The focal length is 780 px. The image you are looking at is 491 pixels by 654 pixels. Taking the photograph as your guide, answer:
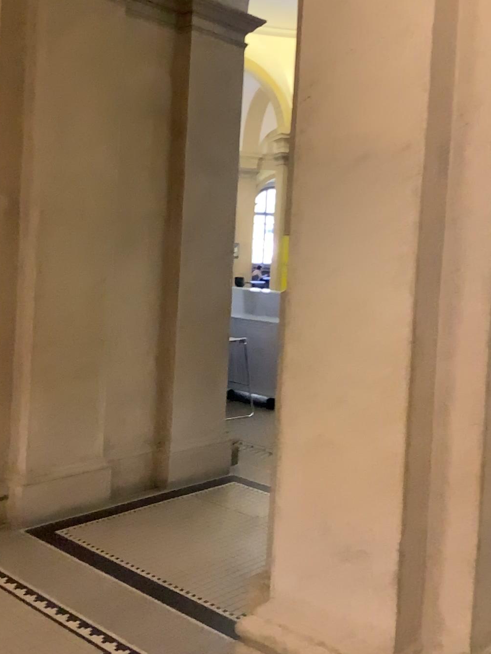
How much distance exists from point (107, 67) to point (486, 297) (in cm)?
292

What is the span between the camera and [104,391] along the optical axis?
4772 mm

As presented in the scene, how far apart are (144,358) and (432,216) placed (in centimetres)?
277

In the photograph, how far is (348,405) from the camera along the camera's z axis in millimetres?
2721

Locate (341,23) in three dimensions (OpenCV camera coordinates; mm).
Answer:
(337, -1067, 2675)

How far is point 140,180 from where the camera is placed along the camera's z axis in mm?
4897

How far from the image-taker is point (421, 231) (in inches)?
100

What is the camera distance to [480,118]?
2.53 metres

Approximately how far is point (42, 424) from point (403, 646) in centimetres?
247

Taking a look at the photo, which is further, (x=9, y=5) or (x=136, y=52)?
(x=136, y=52)

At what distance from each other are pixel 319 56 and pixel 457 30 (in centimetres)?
49

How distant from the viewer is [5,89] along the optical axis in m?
4.26

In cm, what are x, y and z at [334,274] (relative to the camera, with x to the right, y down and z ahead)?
(31, -18, 275)

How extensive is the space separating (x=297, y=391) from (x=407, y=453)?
17.7 inches

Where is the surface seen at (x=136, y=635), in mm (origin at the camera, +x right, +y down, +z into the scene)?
(-436, 1237, 3235)

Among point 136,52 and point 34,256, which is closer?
point 34,256

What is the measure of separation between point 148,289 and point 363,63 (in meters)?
2.67

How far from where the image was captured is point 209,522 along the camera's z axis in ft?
14.8

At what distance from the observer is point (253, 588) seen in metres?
3.16

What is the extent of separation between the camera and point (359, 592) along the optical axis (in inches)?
107
